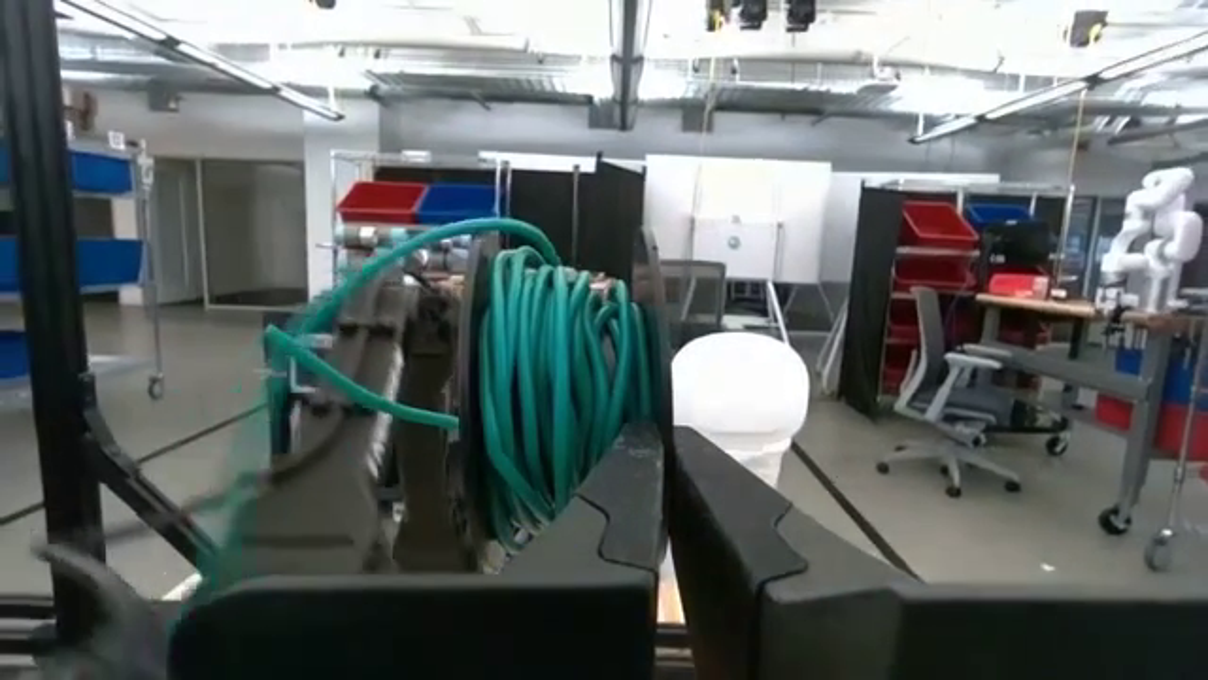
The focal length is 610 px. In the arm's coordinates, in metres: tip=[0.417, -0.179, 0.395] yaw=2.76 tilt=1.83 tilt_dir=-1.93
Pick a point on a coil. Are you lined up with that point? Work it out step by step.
Coil: at (548, 378)
Going straight down, the gripper lands at: (665, 448)
Offset right in the picture ≈ -0.022 m
Offset up in the picture ≈ 0.006 m
Picture right, in the arm's axes = (cos(yaw), sin(yaw)) = (cos(2.76), sin(2.76)) = (-0.928, 0.372)
Picture up, in the arm's axes = (-sin(yaw), cos(yaw)) = (-0.372, -0.928)
Move = offset right * picture right + offset up * picture up = -0.022 * (-0.928, 0.372) + 0.006 * (-0.372, -0.928) = (0.018, -0.014) m
New position = tip + move = (0.417, -0.179) + (0.018, -0.014) = (0.435, -0.193) m
Length of the move = sqrt(0.018^2 + (-0.014)^2) = 0.023 m
Lined up (within 0.02 m)? 0.023 >= 0.02, so no
